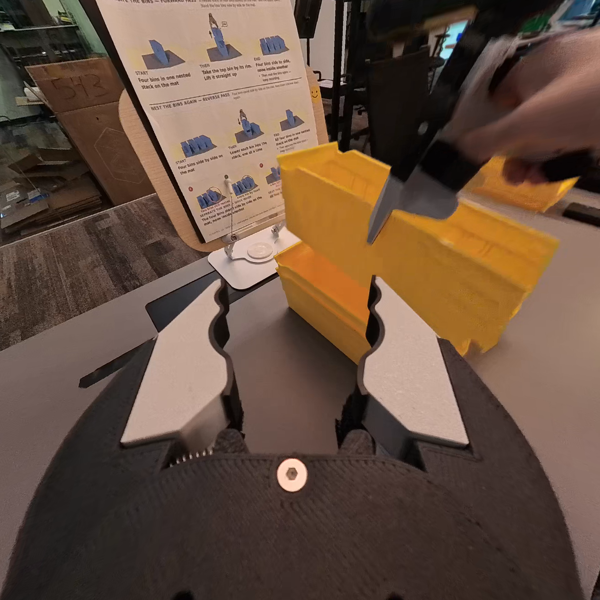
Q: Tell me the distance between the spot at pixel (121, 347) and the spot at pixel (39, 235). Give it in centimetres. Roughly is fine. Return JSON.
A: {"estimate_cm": 249}
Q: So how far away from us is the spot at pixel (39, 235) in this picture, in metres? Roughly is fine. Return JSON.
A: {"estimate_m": 2.06}
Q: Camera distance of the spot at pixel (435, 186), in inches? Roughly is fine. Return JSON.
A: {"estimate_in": 8}
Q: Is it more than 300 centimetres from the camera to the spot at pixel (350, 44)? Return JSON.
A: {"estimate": false}
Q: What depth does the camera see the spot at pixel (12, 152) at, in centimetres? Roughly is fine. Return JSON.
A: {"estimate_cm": 353}
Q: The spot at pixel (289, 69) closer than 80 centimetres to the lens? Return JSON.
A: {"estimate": true}
